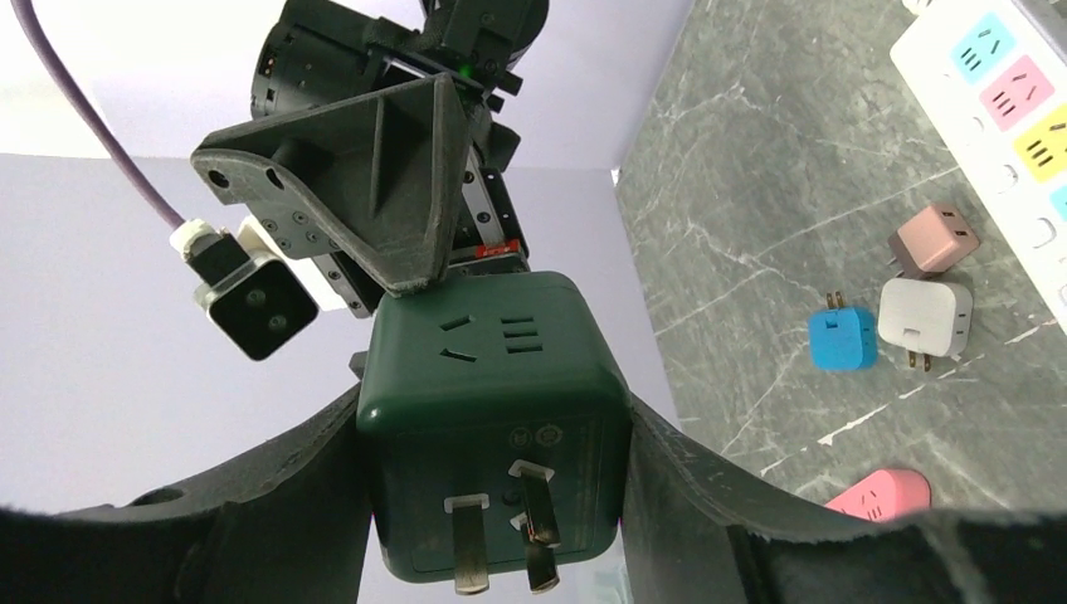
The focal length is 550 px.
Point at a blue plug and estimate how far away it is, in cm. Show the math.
Position in the image: (842, 339)
Endpoints: (839, 295), (844, 370)
Size in the image = √((844 - 839)² + (370 - 295)²) = 75 px
Real size ≈ 7.4 cm
Depth = focal length · real size / size in the image = 550 · 7.4 / 75 = 54.3 cm
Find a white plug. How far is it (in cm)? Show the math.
Position in the image: (924, 311)
Endpoints: (920, 352), (929, 283)
Size in the image = √((929 - 920)² + (352 - 283)²) = 70 px
Real size ≈ 5.5 cm
Depth = focal length · real size / size in the image = 550 · 5.5 / 70 = 43.2 cm
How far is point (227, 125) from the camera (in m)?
0.880
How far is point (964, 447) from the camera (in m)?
0.407
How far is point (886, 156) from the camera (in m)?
0.465
